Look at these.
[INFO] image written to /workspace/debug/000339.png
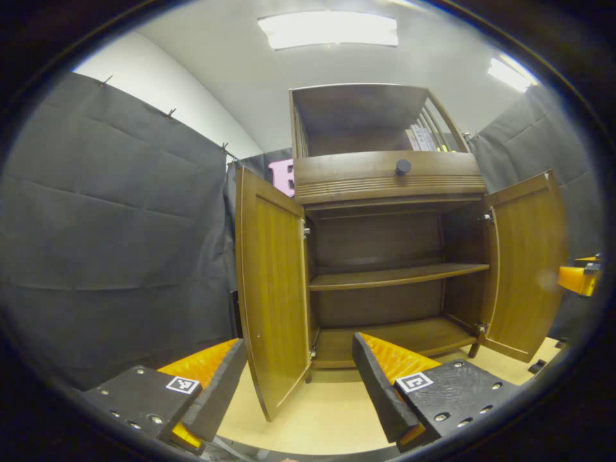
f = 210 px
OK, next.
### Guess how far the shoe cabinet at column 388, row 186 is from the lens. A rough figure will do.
Approx. 51 centimeters

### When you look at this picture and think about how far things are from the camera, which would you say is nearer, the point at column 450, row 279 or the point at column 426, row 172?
The point at column 426, row 172

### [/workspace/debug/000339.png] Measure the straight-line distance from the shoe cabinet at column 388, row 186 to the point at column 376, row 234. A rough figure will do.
Approx. 33 centimeters

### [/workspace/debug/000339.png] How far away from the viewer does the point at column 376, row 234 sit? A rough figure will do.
Approx. 81 centimeters

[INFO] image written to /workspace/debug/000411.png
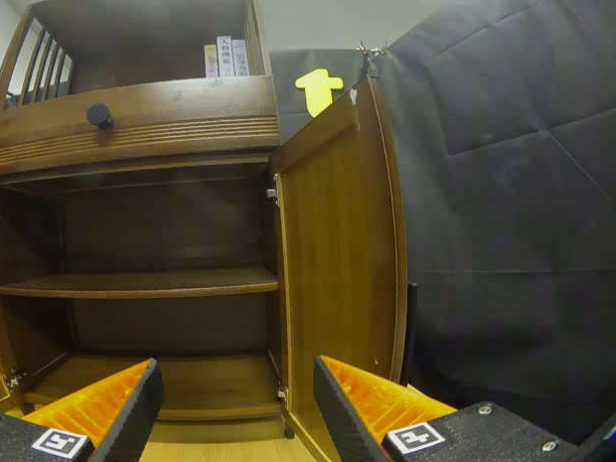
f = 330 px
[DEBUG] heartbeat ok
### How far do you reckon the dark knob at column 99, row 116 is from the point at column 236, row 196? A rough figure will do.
Approx. 42 centimeters

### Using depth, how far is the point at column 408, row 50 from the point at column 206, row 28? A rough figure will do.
Approx. 80 centimeters

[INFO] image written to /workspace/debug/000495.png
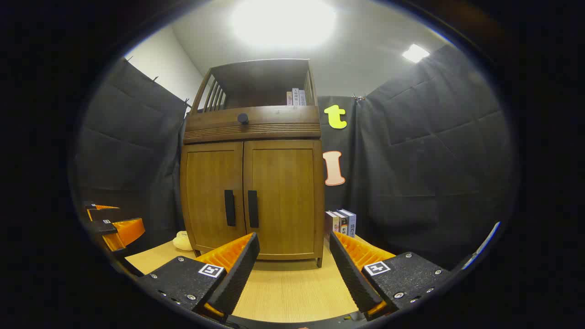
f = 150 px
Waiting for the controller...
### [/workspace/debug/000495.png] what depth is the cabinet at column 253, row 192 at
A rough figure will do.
Approx. 47 centimeters

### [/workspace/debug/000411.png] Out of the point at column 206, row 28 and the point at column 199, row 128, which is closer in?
The point at column 199, row 128

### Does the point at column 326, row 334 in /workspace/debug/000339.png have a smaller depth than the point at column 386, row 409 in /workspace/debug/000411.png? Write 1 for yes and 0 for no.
0

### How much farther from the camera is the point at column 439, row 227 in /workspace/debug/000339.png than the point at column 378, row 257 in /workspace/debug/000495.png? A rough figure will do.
69 centimeters

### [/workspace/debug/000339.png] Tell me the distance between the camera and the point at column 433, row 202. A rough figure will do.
Approx. 50 centimeters

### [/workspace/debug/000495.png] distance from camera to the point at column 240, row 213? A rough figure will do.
Approx. 48 centimeters

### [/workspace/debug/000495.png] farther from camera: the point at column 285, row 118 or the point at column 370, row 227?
The point at column 370, row 227

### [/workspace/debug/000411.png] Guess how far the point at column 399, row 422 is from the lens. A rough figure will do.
Approx. 9 centimeters

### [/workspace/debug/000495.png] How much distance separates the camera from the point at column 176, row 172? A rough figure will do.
Approx. 107 centimeters

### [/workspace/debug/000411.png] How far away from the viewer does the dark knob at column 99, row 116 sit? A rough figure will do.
Approx. 37 centimeters

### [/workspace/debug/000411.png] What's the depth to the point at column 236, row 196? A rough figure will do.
Approx. 77 centimeters

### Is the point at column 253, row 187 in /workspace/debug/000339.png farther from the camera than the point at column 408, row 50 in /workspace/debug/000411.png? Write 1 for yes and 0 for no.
0

